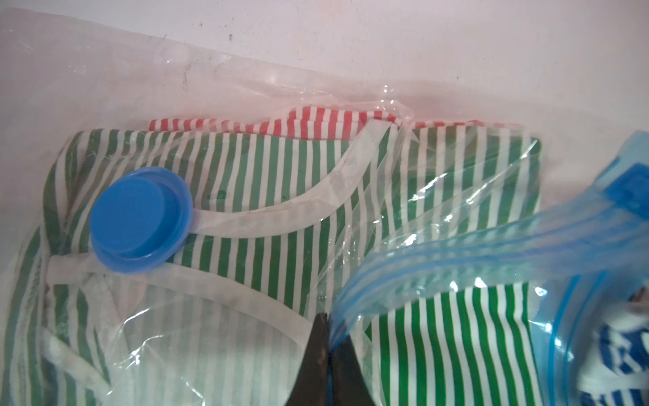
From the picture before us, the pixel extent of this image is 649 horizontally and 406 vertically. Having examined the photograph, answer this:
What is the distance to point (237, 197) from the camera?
0.145 metres

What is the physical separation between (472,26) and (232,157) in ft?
0.741

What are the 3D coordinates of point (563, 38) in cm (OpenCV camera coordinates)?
(20.5, -12.9, 19.4)

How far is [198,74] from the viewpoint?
0.184 m

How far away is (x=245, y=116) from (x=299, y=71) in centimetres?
5.7

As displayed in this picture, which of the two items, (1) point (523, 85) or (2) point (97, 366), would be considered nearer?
(2) point (97, 366)

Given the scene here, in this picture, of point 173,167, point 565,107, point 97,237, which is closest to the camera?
point 97,237

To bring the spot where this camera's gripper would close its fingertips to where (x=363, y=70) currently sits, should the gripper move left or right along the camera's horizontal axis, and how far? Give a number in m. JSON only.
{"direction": "right", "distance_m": 0.031}

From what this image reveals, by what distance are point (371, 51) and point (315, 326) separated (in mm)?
196

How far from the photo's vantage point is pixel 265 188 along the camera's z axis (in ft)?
0.486

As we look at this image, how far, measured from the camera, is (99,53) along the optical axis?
18.8 cm

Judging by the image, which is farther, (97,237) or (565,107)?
(565,107)

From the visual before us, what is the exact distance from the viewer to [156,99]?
0.582 feet

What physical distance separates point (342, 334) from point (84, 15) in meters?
0.312

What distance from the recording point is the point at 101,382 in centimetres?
11.1

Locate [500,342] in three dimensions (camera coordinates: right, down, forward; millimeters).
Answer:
(99, 75, 127)

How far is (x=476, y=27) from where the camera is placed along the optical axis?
0.196m

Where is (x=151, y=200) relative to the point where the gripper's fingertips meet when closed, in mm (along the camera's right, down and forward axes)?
(-87, -50, 19)

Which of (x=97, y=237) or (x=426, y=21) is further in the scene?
(x=426, y=21)

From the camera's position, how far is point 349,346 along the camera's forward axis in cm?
7.4

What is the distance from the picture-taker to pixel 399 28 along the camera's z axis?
0.641 feet

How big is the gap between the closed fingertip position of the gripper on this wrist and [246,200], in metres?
0.086

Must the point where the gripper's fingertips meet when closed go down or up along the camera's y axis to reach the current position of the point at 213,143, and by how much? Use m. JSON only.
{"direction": "up", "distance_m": 0.087}

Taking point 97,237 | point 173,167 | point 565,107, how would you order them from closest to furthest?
1. point 97,237
2. point 173,167
3. point 565,107

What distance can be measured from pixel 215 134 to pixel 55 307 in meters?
0.120

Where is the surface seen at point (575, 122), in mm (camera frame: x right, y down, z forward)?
(195, -56, 176)

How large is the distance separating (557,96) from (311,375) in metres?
0.255
